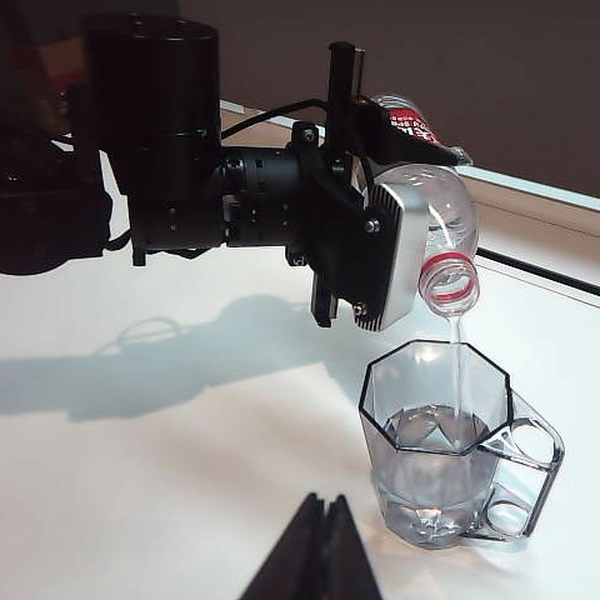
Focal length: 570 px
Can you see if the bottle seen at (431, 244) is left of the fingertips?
No

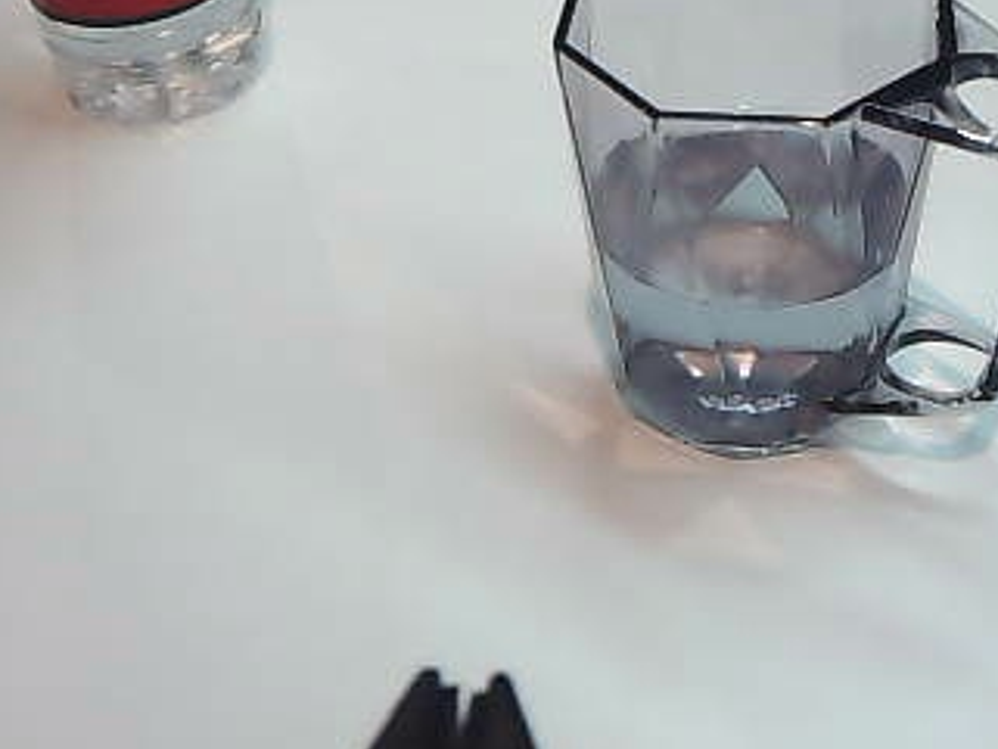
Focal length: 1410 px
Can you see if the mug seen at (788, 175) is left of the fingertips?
No

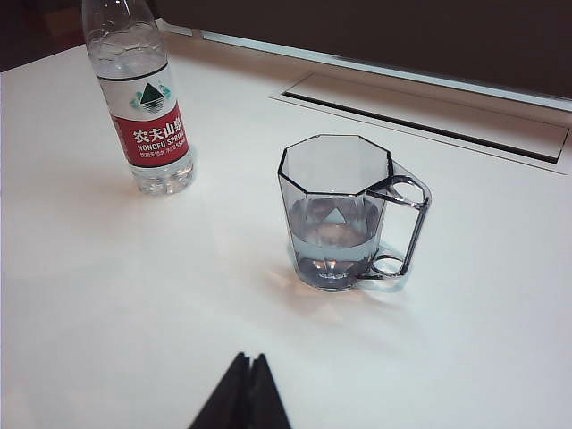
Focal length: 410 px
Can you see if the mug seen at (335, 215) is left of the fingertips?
No

